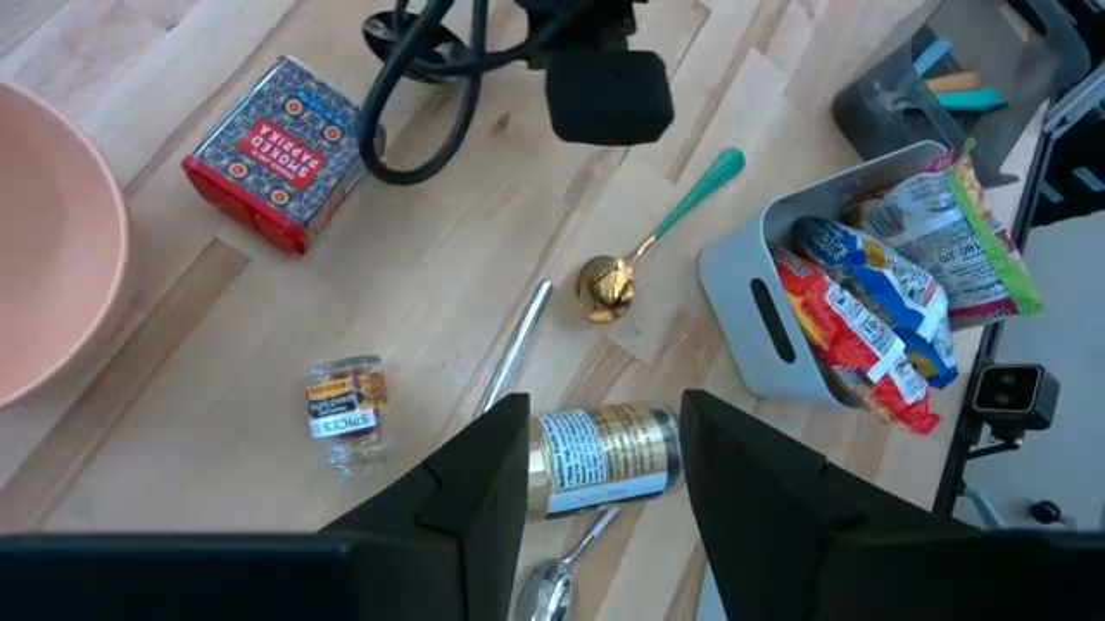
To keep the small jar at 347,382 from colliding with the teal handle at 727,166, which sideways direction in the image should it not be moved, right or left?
right
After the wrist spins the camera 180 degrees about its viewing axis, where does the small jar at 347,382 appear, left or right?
right
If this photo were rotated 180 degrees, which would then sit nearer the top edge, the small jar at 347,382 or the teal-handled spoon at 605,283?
the small jar
